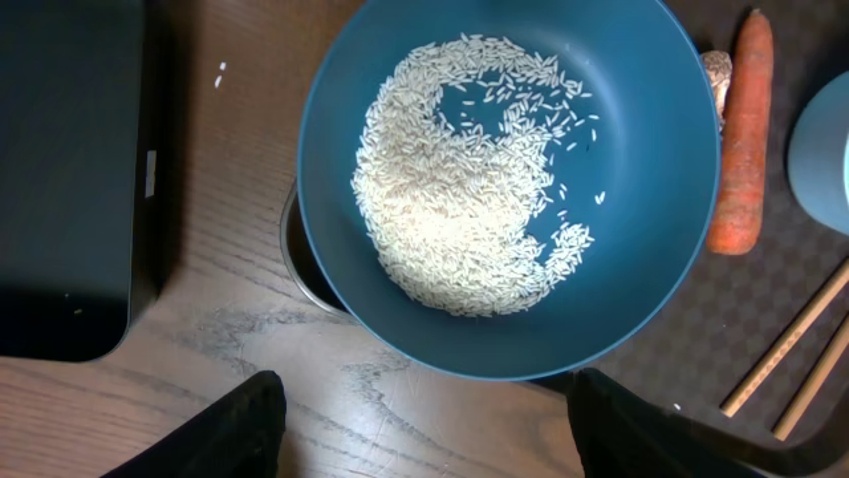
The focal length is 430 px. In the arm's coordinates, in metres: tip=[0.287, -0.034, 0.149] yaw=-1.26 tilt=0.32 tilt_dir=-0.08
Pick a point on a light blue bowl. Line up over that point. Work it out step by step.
Light blue bowl: pixel (620, 44)
Going straight down, the gripper lands at: (393, 258)
Offset right in the image ≈ 0.113 m
Offset up in the image ≈ 0.113 m
Image right, in the arm's axes = (cos(yaw), sin(yaw)) = (cos(-1.26), sin(-1.26)) = (0.306, -0.952)
Image up, in the arm's axes = (-sin(yaw), cos(yaw)) = (0.952, 0.306)
Move = offset right · image right + offset up · image up = 0.113 · (0.306, -0.952) + 0.113 · (0.952, 0.306) = (0.142, -0.073) m
Goal = tip + move = (0.287, -0.034) + (0.142, -0.073) = (0.429, -0.107) m
Length of the move = √(0.142² + (-0.073)²) = 0.160 m
Lined up before the move (within 0.02 m)? 0.160 ≥ 0.02, so no
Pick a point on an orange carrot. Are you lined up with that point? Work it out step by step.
Orange carrot: pixel (735, 225)
Going straight down, the gripper lands at: (393, 258)
Offset right in the image ≈ 0.195 m
Offset up in the image ≈ 0.020 m
Image right, in the arm's axes = (cos(yaw), sin(yaw)) = (cos(-1.26), sin(-1.26)) = (0.306, -0.952)
Image up, in the arm's axes = (-sin(yaw), cos(yaw)) = (0.952, 0.306)
Move = offset right · image right + offset up · image up = 0.195 · (0.306, -0.952) + 0.020 · (0.952, 0.306) = (0.079, -0.180) m
Goal = tip + move = (0.287, -0.034) + (0.079, -0.180) = (0.366, -0.214) m
Length of the move = √(0.079² + (-0.180)²) = 0.197 m
Lined up (within 0.02 m)? 0.197 ≥ 0.02, so no
